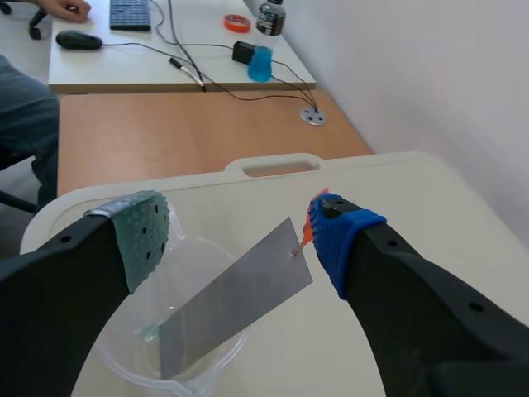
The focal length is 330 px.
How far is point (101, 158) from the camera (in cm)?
62.2
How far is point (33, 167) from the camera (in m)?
1.005
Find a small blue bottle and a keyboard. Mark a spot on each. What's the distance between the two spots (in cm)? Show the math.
Small blue bottle: at (270, 18), depth ≈ 76.6 cm
Keyboard: at (129, 14), depth ≈ 95.2 cm
Gap in the image plane ≈ 43.7 cm
Depth gap = 95.2 − 76.6 = 18.6 cm
Straight-line distance = √(gap in the image plane² + depth gap²) = √(43.7² + 18.6²) = 47.5 cm
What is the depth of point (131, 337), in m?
0.247
